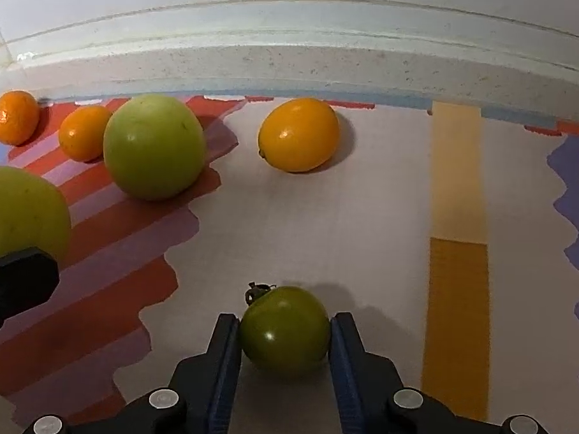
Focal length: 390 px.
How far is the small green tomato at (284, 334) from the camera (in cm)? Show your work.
True span ≈ 2.8 cm
Edges: (281, 376), (289, 285)
Apparent span = √((289 − 281)² + (376 − 285)²) = 91 px
Distance = focal length × true span / apparent span = 390 × 2.8 / 91 = 12.0 cm
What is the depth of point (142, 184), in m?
0.17
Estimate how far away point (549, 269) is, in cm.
13.6
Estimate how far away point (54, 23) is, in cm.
21.5
